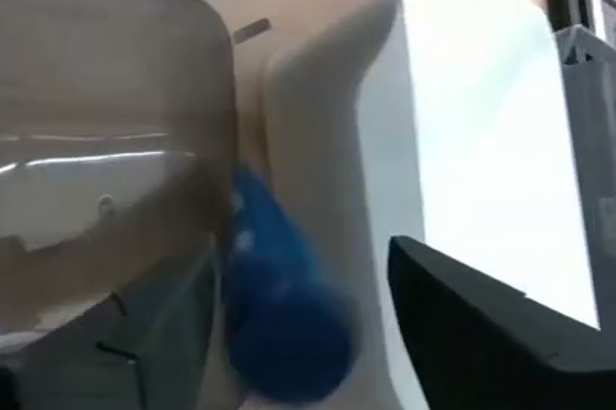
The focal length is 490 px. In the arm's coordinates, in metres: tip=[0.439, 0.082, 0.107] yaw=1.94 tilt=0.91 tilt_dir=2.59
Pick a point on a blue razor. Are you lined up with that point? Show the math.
Blue razor: at (277, 301)
Spot straight below the gripper: (105, 251)
Offset right in the picture ≈ 0.000 m
Offset up in the picture ≈ -0.011 m
Picture right, in the arm's axes = (cos(yaw), sin(yaw)) = (cos(1.94), sin(1.94)) = (-0.361, 0.933)
Picture up, in the arm's axes = (-sin(yaw), cos(yaw)) = (-0.933, -0.361)
Move = offset right × picture right + offset up × picture up = 0.000 × (-0.361, 0.933) + (-0.011) × (-0.933, -0.361) = (0.010, 0.004) m
New position = tip + move = (0.439, 0.082) + (0.010, 0.004) = (0.449, 0.086) m
Length of the move = √(0.010² + 0.004²) = 0.011 m
Lined up (within 0.02 m)? 0.011 < 0.02, so yes
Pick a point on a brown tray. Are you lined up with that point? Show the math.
Brown tray: at (58, 179)
Spot straight below the gripper: (105, 251)
Offset right in the picture ≈ -0.018 m
Offset up in the picture ≈ 0.024 m
Picture right, in the arm's axes = (cos(yaw), sin(yaw)) = (cos(1.94), sin(1.94)) = (-0.361, 0.933)
Picture up, in the arm's axes = (-sin(yaw), cos(yaw)) = (-0.933, -0.361)
Move = offset right × picture right + offset up × picture up = -0.018 × (-0.361, 0.933) + 0.024 × (-0.933, -0.361) = (-0.016, -0.025) m
New position = tip + move = (0.439, 0.082) + (-0.016, -0.025) = (0.423, 0.057) m
Length of the move = √((-0.016)² + (-0.025)²) = 0.030 m
Lined up (within 0.02 m)? 0.030 ≥ 0.02, so no
